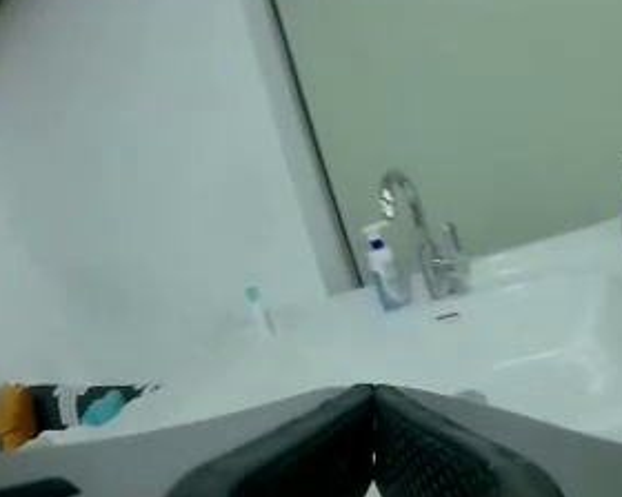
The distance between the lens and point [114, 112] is 95.5 cm.
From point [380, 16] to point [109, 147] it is 89.4 cm.
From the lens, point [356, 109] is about 84.5 cm away.
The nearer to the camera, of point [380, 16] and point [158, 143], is point [380, 16].
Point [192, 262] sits 91.2 cm from the camera.
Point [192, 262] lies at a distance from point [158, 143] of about 34.2 cm.
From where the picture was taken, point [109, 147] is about 98.1 cm away.
